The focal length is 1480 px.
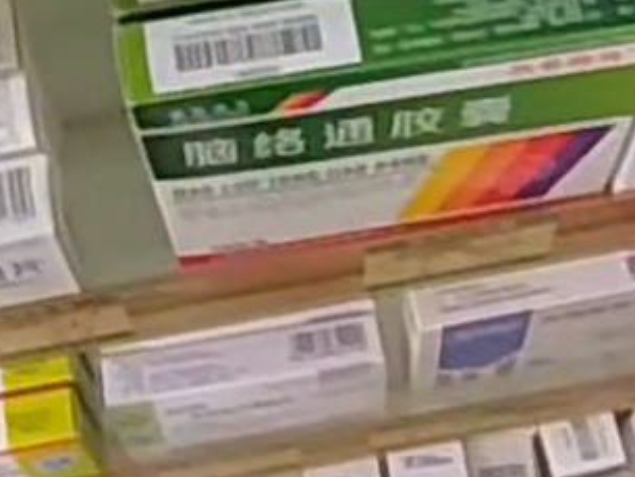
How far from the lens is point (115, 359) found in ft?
1.88

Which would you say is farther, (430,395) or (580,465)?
(580,465)

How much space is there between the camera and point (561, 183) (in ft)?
1.43

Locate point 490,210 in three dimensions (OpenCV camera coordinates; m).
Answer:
(0.052, -0.008, 0.440)

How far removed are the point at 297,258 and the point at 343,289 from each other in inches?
0.82

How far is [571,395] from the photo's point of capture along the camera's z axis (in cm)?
63.4

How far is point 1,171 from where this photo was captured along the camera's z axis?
404 millimetres

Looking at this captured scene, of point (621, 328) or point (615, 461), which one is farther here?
point (615, 461)

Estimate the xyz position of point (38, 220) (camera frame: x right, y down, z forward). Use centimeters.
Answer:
(-7.5, -0.5, 40.1)

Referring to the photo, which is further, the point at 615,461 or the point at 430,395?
the point at 615,461

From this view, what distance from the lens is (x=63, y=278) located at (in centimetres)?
42.4

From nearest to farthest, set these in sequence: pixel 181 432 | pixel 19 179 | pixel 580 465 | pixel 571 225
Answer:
1. pixel 19 179
2. pixel 571 225
3. pixel 181 432
4. pixel 580 465

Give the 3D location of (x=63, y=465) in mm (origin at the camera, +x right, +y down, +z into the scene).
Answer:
(-100, 89, 579)

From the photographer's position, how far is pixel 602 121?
398mm

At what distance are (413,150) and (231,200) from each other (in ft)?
0.17

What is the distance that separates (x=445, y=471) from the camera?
2.492ft

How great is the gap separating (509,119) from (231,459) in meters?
0.28

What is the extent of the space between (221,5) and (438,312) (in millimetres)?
221

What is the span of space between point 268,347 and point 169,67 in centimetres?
23.3

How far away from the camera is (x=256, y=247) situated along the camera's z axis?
1.471ft

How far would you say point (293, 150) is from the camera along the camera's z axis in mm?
384

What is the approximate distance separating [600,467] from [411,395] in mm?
196

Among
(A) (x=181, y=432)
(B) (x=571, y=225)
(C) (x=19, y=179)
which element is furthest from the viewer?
(A) (x=181, y=432)
